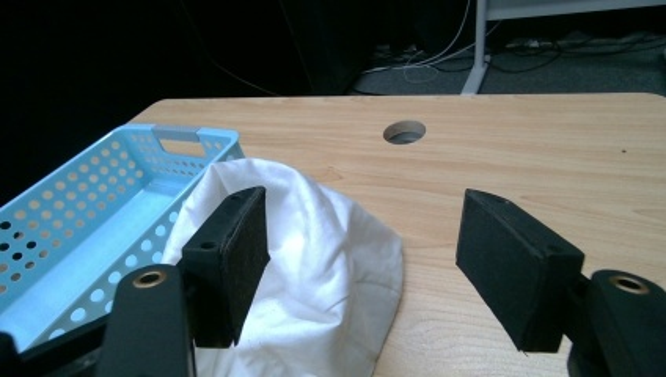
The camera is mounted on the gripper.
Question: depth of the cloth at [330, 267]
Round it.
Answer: About 7 in

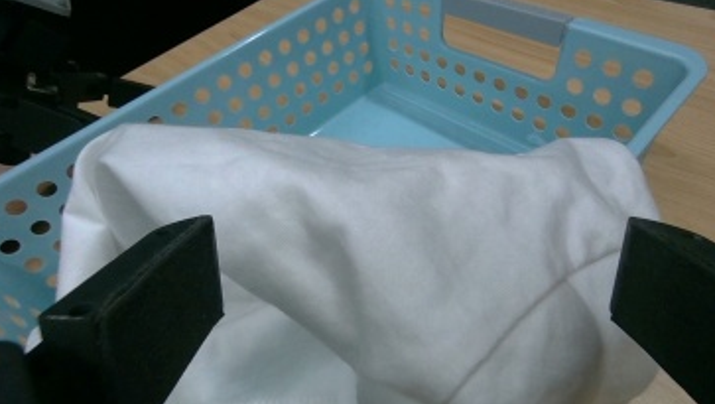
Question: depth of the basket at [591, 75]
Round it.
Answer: About 8 in

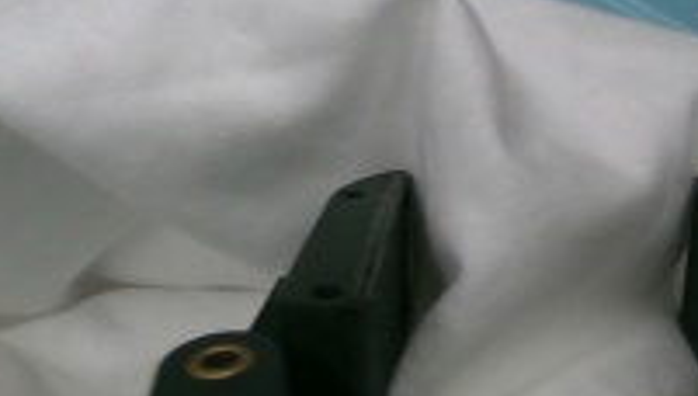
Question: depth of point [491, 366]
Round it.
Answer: About 4 in

